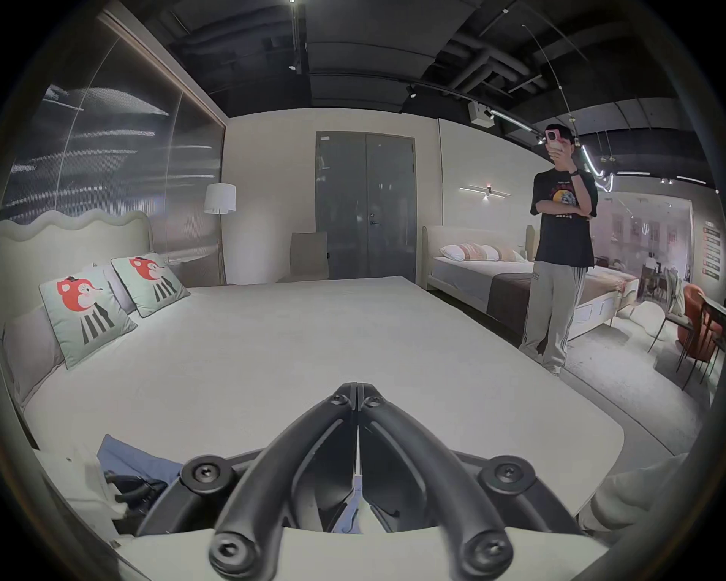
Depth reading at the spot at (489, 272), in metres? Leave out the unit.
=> 1.81
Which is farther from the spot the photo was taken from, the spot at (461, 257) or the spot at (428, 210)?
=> spot at (428, 210)
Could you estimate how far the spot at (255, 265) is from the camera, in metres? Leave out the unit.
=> 2.75
